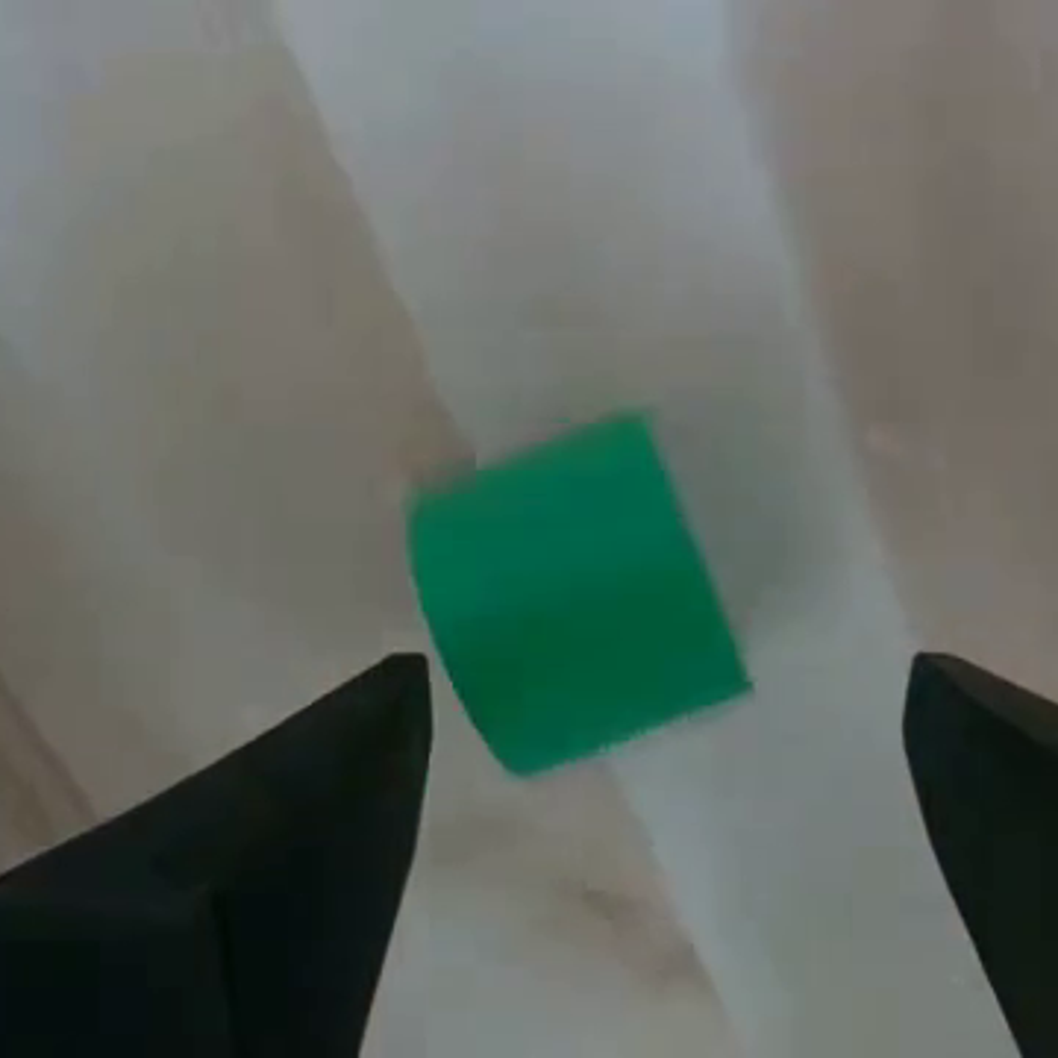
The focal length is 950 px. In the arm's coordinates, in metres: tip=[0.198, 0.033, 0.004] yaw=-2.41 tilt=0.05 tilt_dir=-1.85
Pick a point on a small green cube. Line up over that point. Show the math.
Small green cube: pixel (571, 598)
Where the gripper would land: (675, 696)
Error right in the image ≈ -0.012 m
Error up in the image ≈ 0.015 m
Image right, in the arm's axes = (cos(yaw), sin(yaw)) = (cos(-2.41), sin(-2.41)) = (-0.744, -0.668)
Image up, in the arm's axes = (-sin(yaw), cos(yaw)) = (0.668, -0.744)
Move = error right · image right + error up · image up = -0.012 · (-0.744, -0.668) + 0.015 · (0.668, -0.744) = (0.019, -0.003) m
Target = tip + move = (0.198, 0.033) + (0.019, -0.003) = (0.217, 0.030) m
Length of the move = √(0.019² + (-0.003)²) = 0.019 m
Lined up before the move (within 0.02 m)? 0.019 < 0.02, so yes
